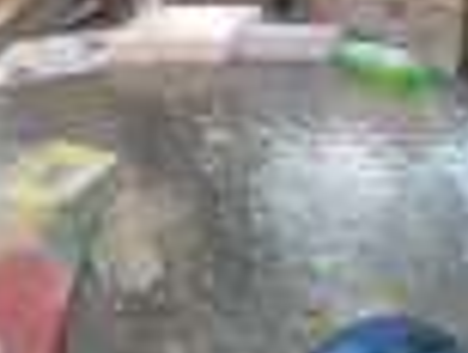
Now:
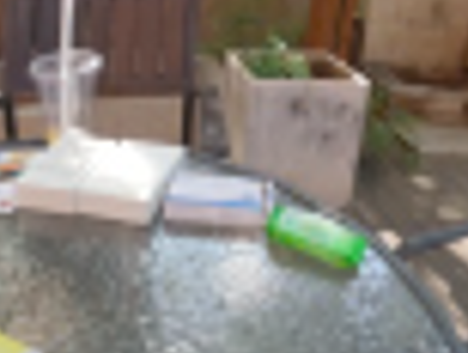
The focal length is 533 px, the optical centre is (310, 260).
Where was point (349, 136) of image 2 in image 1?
[449, 35]
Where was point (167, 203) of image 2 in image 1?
[243, 45]
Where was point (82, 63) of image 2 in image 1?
out of view
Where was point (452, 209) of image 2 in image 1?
out of view
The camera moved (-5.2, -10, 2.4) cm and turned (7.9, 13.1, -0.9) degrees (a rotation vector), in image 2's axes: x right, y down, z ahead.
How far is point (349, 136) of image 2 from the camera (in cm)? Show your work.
In image 1: (449, 35)
Lens distortion: too large to triangulate
Depth ≈ 183.4 cm
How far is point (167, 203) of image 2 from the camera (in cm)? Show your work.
In image 1: (243, 45)
Lens distortion: too large to triangulate
Depth ≈ 50.0 cm
